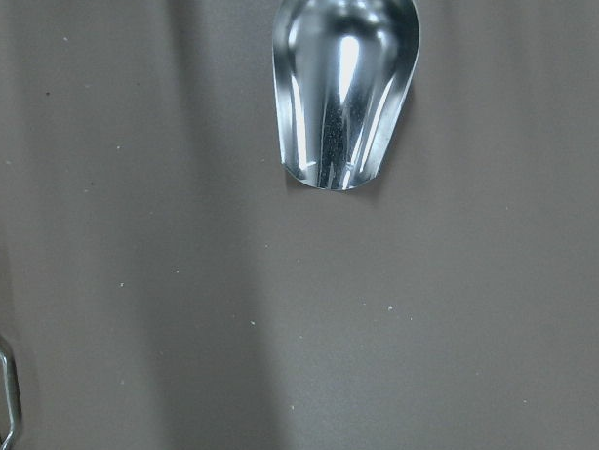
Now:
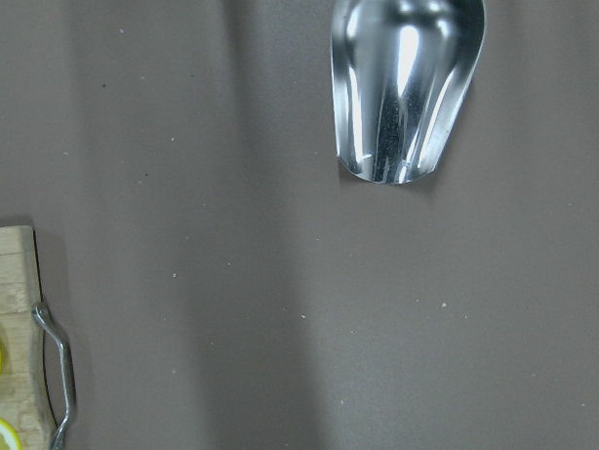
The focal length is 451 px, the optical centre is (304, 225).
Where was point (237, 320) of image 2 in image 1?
[187, 329]
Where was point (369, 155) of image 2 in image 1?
[313, 163]
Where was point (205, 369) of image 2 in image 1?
[154, 379]
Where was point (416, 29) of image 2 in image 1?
[356, 39]
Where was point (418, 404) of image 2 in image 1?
[367, 406]
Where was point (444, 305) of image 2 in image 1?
[390, 307]
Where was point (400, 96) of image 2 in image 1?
[342, 104]
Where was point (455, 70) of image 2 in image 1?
[393, 79]
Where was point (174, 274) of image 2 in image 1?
[121, 284]
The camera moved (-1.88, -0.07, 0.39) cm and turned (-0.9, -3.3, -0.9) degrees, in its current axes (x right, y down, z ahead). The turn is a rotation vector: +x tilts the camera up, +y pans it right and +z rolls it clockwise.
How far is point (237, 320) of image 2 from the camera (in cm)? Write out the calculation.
Match in image 1: (187, 329)
Lens distortion: small
With the camera's turn undone = (187, 329) rotated by (0.9, 3.3, 0.9) degrees = (213, 319)
Shift in x = 213 - 237 = -24 px
Pixels from centre = 213 - 304 = -91 px
Depth = (focal length × move right - pixels from centre × move ahead) / shift = (451 × (-1.88) - (-91) × 0.39) / (-24) = (-847.88 - (-35.49)) / (-24) = -812.39 / (-24) = 33.8 cm
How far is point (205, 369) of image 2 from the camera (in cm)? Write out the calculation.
Match in image 1: (154, 379)
Lens distortion: small
With the camera's turn undone = (154, 379) rotated by (0.9, 3.3, 0.9) degrees = (181, 366)
Shift in x = 181 - 205 = -24 px
Pixels from centre = 181 - 304 = -123 px
Depth = (focal length × move right - pixels from centre × move ahead) / shift = (451 × (-1.88) - (-123) × 0.39) / (-24) = (-847.88 - (-47.97)) / (-24) = -799.91 / (-24) = 33.3 cm
